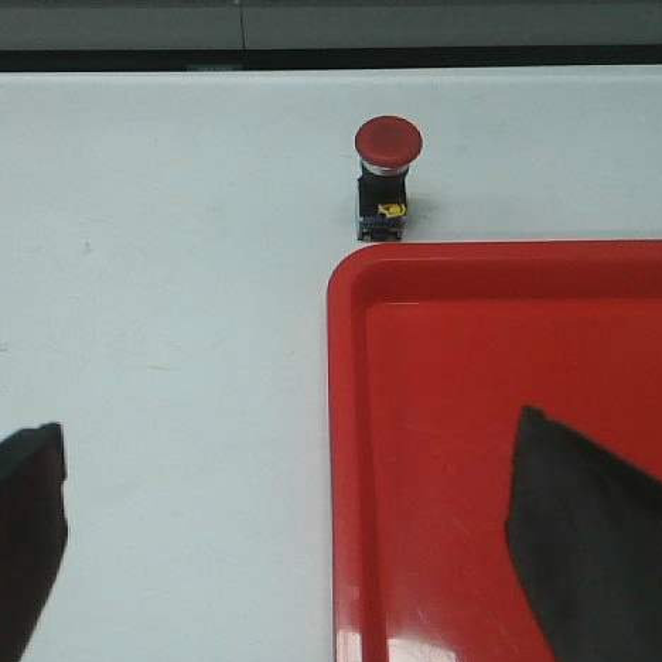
The red button stays where it is. Does the red tray at x=611, y=335 need to be moved left or right to reach it?

left

Which vertical direction in the frame gets the red button over to the red tray at x=611, y=335?

down

Is the red button wider than a width of 2 cm?

yep

